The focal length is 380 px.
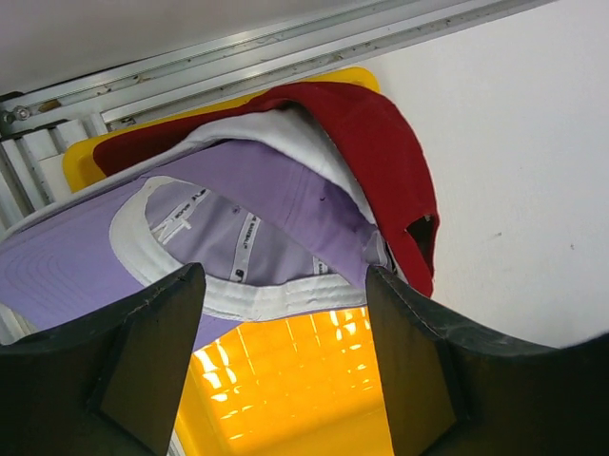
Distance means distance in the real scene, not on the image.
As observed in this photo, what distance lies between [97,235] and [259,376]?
0.818ft

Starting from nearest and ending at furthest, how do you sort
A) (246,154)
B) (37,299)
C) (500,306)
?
(246,154) < (37,299) < (500,306)

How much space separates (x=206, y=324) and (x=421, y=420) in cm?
24.5

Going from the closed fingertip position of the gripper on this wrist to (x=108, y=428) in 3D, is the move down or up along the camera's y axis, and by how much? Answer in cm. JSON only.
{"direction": "down", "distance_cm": 2.4}

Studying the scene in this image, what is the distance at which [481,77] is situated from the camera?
0.375m

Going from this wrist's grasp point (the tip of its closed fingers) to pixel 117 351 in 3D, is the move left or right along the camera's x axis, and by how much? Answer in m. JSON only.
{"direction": "left", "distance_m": 0.033}

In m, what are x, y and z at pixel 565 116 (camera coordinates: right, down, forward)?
(0.289, -0.125, 0.398)

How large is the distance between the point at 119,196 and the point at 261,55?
9.67 inches

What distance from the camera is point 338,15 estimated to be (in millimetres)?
374

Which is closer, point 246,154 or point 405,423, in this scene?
point 405,423

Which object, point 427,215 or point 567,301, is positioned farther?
point 567,301

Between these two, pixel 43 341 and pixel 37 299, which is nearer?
pixel 43 341

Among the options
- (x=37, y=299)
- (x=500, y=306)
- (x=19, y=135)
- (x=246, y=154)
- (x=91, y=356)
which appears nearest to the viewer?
(x=91, y=356)

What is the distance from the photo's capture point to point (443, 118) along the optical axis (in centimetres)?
37.7

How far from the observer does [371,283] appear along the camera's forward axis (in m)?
0.138

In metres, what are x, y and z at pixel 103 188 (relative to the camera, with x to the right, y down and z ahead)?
(-0.100, -0.022, 0.191)

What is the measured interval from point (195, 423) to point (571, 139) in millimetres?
490

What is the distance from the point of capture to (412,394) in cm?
8.8

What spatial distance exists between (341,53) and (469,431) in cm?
37.3

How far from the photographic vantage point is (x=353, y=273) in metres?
0.234

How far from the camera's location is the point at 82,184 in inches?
10.65

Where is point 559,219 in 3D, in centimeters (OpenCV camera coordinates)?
(29.8, -1.3, 42.1)

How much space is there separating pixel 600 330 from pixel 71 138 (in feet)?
2.072

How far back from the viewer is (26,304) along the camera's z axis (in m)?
0.229

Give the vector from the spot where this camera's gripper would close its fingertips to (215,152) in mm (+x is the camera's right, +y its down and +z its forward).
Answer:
(-38, -59, 48)

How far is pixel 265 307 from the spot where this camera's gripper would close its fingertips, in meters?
0.175

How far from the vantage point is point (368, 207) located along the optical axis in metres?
0.229
